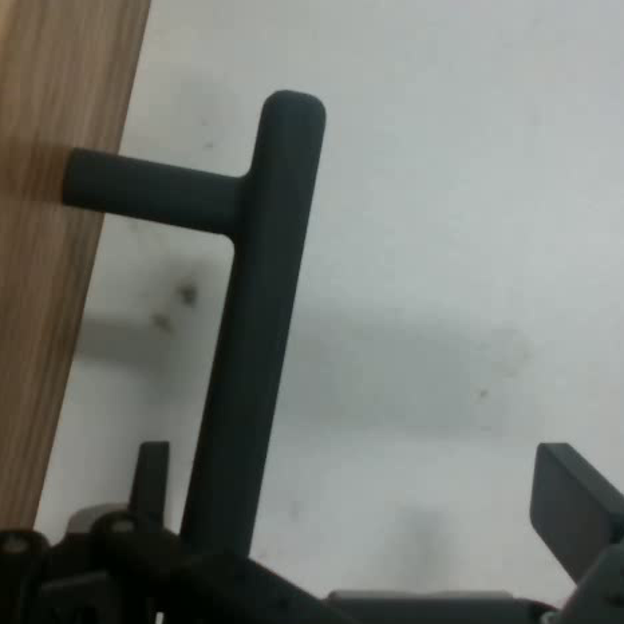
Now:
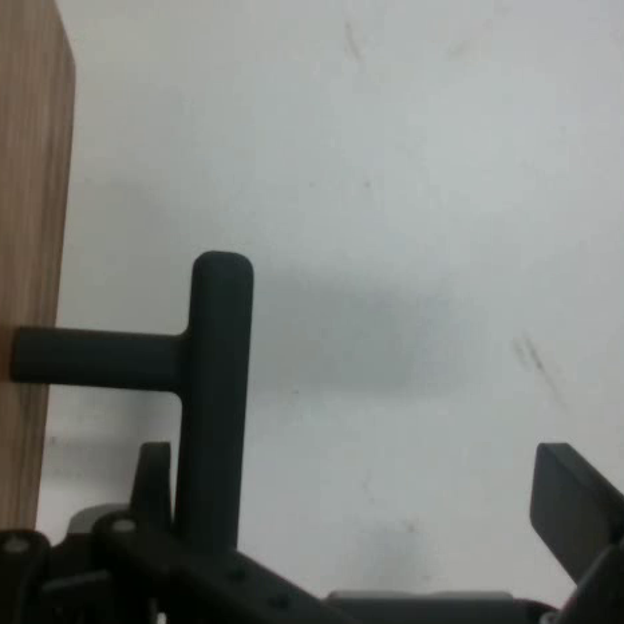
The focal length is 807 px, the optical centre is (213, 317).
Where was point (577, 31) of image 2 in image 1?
out of view
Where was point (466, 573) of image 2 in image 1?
out of view
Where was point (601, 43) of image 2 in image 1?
out of view
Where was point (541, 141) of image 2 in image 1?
out of view
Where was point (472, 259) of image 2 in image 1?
out of view
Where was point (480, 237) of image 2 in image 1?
out of view
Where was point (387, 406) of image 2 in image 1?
out of view
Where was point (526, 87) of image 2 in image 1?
out of view
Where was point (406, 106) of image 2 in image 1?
out of view
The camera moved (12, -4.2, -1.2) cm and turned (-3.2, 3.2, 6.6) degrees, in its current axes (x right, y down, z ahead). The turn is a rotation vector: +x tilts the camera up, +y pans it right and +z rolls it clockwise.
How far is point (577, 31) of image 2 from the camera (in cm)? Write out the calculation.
Match in image 1: out of view, so can't triangulate
Depth by eye ≈ 28.1 cm
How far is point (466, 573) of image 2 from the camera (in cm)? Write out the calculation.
Match in image 1: out of view, so can't triangulate
Depth by eye ≈ 25.8 cm
